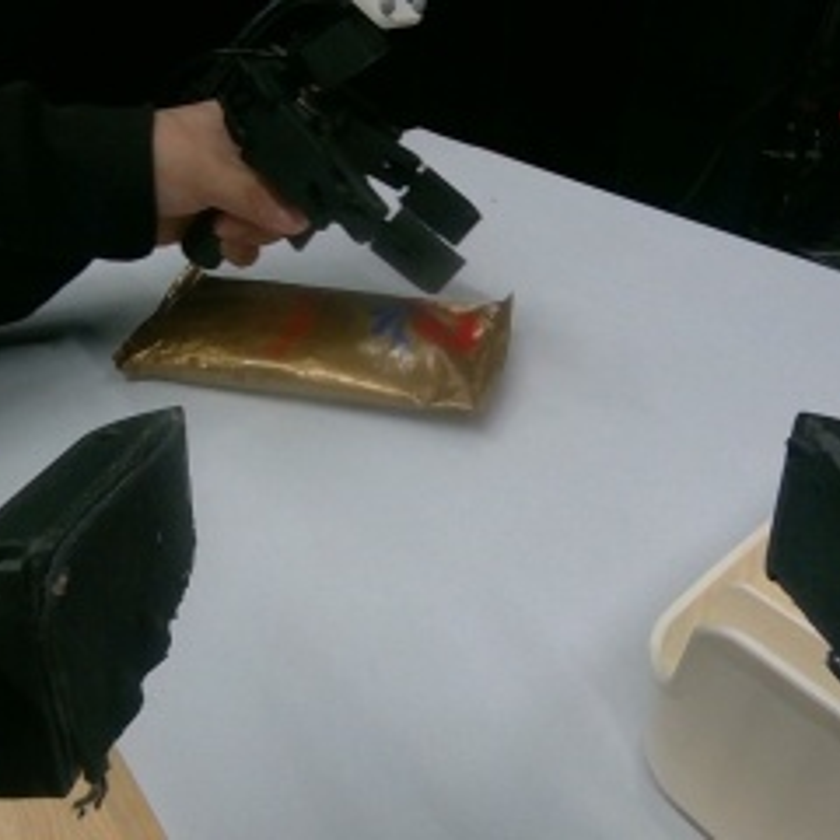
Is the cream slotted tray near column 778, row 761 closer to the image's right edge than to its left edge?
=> yes
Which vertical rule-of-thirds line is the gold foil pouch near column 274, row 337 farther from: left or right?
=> right
